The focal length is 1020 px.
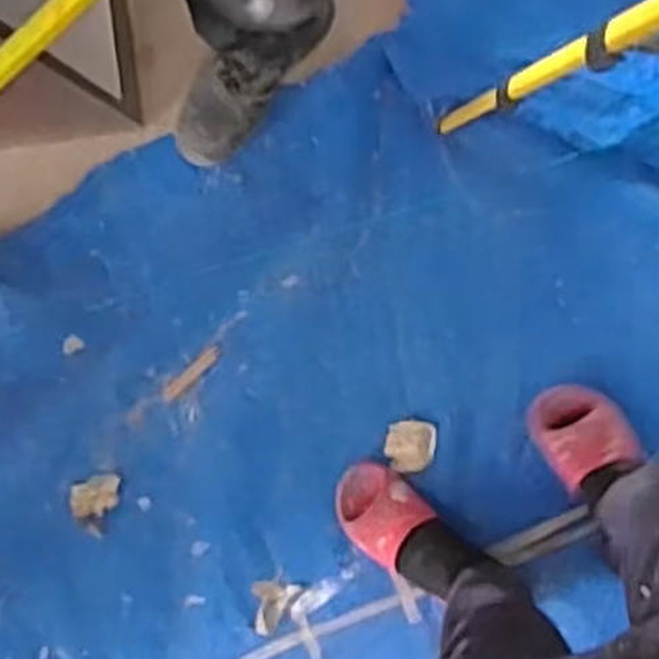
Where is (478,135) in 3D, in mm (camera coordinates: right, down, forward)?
(214, -274, 1493)

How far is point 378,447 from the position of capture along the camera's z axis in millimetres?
1514

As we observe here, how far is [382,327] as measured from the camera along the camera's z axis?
1522mm

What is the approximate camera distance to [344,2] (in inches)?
59.37

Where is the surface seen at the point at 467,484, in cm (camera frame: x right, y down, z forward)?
(20.8, 23.5, 151.6)

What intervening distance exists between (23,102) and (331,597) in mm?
869

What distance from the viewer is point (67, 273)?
5.202 feet

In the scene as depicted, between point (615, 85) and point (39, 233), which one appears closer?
point (615, 85)

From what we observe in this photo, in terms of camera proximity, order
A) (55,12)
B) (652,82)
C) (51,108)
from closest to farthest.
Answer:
(55,12), (652,82), (51,108)

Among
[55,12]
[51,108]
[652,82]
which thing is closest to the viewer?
[55,12]

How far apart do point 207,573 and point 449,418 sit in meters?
0.446

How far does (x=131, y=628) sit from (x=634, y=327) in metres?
0.898

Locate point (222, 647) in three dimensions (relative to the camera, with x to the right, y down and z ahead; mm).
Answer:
(-166, 495, 1552)

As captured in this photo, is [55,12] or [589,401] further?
[589,401]

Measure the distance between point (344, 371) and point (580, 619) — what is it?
0.506 metres

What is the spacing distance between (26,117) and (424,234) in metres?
0.618

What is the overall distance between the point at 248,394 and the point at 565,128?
597 millimetres

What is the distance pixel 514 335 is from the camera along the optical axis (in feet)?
4.958

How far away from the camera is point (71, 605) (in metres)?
1.591

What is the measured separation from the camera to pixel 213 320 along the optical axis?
156.1 cm

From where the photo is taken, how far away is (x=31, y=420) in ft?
5.198

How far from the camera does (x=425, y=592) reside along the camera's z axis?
4.881 ft

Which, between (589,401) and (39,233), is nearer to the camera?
(589,401)
